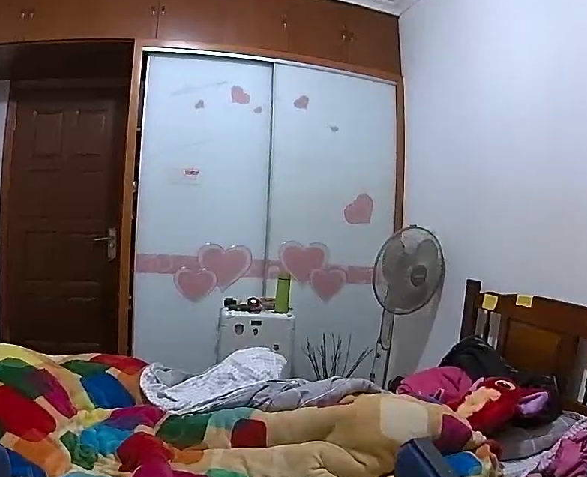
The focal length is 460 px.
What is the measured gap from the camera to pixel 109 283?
2.780 metres

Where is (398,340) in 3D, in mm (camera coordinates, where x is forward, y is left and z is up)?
(2568, -617, -561)

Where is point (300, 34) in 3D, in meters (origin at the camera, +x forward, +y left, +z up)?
(2.501, -0.084, 1.188)

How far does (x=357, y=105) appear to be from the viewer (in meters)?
2.623

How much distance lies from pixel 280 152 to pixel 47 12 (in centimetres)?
153.6

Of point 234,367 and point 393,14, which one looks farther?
point 393,14

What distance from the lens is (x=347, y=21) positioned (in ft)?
8.507

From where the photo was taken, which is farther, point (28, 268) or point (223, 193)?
point (28, 268)

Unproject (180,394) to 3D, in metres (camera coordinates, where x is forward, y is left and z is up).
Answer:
(1.187, 0.306, -0.429)

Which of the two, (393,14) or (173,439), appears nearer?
(173,439)

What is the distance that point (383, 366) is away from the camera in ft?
7.666

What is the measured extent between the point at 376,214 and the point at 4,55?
236.8cm

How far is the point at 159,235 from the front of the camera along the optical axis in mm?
2320

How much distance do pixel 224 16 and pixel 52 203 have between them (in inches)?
62.66

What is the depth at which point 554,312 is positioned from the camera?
1403 millimetres

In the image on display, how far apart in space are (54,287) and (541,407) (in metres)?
2.760

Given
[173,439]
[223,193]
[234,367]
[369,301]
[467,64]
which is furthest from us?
[369,301]

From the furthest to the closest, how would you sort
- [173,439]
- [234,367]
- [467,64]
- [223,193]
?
1. [223,193]
2. [467,64]
3. [234,367]
4. [173,439]

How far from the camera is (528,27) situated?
62.15 inches

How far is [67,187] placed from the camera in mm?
2709

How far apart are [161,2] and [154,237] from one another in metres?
1.335

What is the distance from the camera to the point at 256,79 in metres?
2.464

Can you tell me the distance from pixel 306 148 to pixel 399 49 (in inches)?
37.40
